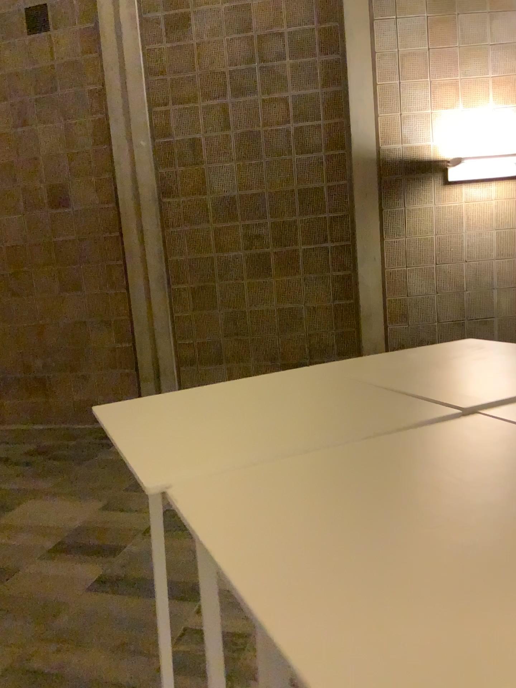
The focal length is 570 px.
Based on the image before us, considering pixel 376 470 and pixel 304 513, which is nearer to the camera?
pixel 304 513

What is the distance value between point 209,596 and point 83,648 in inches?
57.5

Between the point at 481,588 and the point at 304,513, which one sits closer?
the point at 481,588

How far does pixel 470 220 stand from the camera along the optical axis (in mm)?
4930

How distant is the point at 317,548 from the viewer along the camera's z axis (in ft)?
2.04

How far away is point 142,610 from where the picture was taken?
2512 millimetres

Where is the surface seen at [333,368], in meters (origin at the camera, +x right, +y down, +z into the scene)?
(0.20, 0.08, 1.52)

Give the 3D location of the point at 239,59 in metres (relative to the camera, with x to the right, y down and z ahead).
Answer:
(-0.15, -2.33, 4.80)

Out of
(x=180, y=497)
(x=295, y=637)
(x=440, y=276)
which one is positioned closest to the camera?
(x=295, y=637)

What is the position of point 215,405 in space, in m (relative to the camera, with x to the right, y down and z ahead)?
(-0.09, 0.16, 1.28)

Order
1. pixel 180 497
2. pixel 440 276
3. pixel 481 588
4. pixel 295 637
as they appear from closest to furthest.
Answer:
pixel 295 637, pixel 481 588, pixel 180 497, pixel 440 276

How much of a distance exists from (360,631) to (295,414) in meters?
0.67

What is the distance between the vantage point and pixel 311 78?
4773mm

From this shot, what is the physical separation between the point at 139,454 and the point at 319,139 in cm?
434

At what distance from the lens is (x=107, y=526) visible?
3352 millimetres

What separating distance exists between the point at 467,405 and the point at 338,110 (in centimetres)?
421

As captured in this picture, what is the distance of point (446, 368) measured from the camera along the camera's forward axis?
142cm

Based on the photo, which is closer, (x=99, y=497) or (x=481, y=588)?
(x=481, y=588)

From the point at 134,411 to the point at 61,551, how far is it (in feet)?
7.27

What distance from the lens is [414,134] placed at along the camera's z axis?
489 cm

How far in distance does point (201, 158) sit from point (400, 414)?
4303 millimetres

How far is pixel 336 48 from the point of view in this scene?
471 cm

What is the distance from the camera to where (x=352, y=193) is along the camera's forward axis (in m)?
4.86
